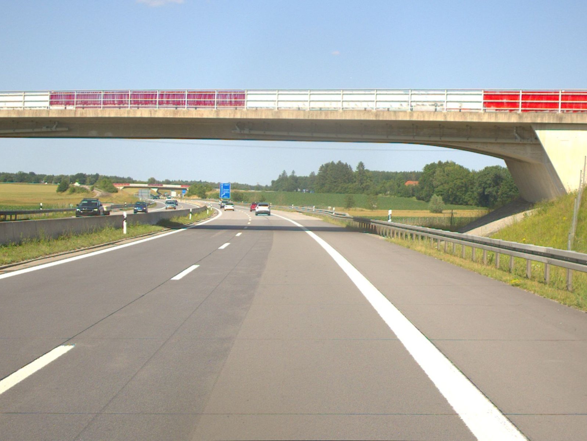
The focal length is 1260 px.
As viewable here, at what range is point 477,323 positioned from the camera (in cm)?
1610

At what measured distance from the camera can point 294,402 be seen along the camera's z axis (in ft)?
31.7

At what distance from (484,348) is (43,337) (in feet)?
16.1

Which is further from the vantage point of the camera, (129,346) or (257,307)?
(257,307)

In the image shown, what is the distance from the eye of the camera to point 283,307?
18548 millimetres

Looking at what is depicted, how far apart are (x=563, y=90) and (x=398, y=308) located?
41991 millimetres

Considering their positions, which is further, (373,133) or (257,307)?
(373,133)

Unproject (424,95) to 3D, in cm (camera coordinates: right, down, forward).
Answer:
(649, -613, 6228)

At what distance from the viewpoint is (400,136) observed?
211 ft

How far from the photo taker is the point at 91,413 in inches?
359

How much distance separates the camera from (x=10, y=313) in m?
17.1

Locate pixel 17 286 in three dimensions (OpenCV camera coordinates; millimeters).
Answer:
(-4978, 1179, 22744)

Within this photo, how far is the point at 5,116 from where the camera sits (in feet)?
254

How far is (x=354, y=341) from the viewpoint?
1400 centimetres

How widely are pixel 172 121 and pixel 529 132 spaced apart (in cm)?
2211

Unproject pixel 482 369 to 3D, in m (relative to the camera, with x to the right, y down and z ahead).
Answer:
(1.75, 1.37, 11.66)

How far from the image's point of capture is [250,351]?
13067 millimetres

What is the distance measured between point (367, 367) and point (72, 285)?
12.2 meters

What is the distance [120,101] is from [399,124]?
56.5 ft

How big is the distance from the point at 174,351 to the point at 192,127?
59590mm

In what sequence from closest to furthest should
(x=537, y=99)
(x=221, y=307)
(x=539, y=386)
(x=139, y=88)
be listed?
1. (x=539, y=386)
2. (x=221, y=307)
3. (x=537, y=99)
4. (x=139, y=88)

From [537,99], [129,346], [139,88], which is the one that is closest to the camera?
[129,346]
